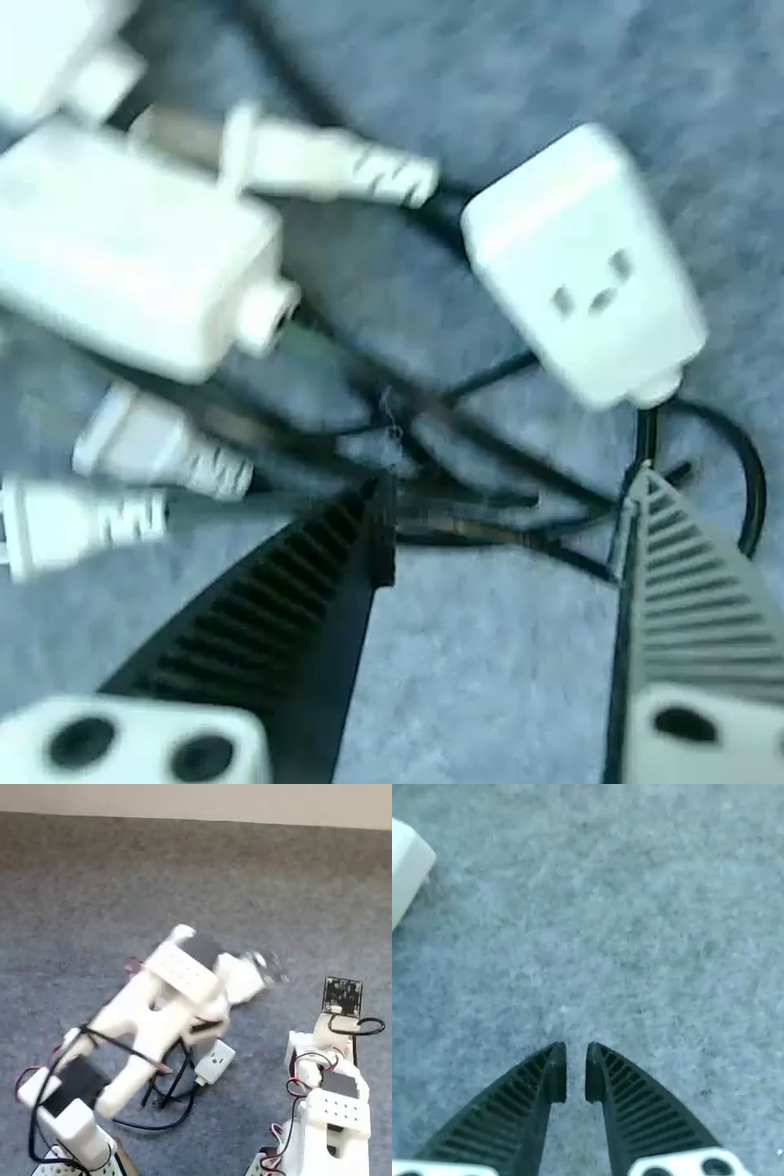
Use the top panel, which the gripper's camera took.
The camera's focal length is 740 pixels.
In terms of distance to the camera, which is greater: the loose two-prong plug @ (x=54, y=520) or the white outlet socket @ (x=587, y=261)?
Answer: The loose two-prong plug
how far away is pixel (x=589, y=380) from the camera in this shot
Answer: 14.3cm
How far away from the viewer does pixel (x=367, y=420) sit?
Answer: 18.1cm
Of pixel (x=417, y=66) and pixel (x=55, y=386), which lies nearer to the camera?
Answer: Pixel (x=417, y=66)
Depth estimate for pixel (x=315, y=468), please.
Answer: 18.2cm
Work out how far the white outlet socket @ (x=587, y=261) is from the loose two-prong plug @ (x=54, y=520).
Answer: 13.8cm
